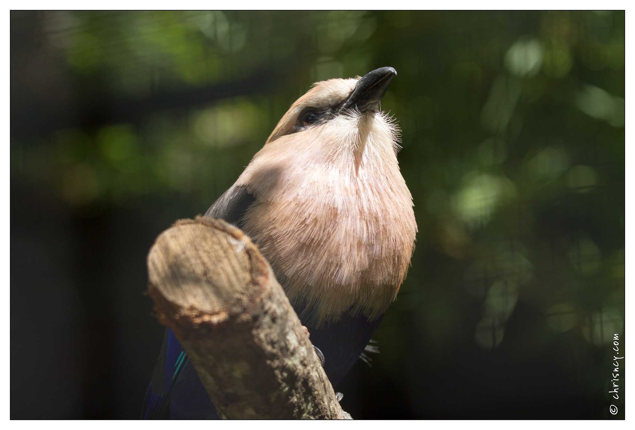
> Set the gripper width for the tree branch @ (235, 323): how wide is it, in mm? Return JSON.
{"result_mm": 57}
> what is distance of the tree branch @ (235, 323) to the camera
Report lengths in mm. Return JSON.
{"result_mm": 412}
